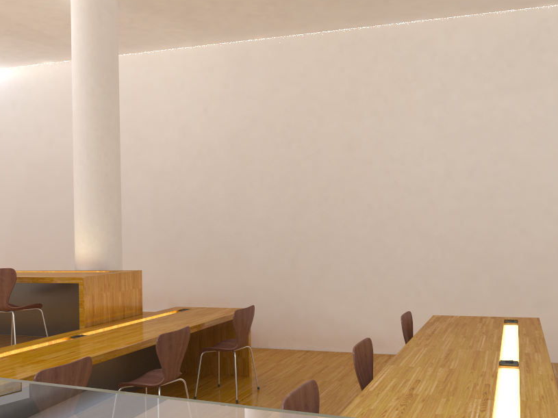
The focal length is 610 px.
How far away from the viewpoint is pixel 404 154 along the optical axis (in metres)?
6.23

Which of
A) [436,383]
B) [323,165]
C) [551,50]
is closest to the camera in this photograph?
[436,383]

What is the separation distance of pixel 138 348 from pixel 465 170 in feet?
12.2

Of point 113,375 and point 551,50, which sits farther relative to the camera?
point 551,50

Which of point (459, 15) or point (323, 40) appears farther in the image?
point (323, 40)

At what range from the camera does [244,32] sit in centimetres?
666

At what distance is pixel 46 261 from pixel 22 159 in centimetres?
141

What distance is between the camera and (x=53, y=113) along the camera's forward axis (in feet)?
25.9

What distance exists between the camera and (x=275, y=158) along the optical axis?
6.74 metres

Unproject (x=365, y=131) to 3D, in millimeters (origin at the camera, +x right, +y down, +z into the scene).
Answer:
(906, -812, 6381)

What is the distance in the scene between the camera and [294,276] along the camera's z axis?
6625 mm

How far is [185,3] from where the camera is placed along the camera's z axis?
5.92m

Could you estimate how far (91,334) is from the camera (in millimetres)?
4349

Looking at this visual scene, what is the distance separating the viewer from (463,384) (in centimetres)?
259

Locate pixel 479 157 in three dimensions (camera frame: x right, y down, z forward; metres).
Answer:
(1.97, -0.50, 5.96)

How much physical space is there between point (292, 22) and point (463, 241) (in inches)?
112

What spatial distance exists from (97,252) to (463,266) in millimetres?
3501

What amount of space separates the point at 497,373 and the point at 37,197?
670 centimetres

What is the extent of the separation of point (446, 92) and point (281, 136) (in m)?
1.81

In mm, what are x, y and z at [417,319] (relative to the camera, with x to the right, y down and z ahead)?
(1406, 1115, 6130)

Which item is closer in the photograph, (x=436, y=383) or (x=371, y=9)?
(x=436, y=383)

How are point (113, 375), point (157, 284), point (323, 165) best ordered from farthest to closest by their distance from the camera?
point (157, 284) > point (323, 165) > point (113, 375)

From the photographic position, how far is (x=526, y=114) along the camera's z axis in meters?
5.81
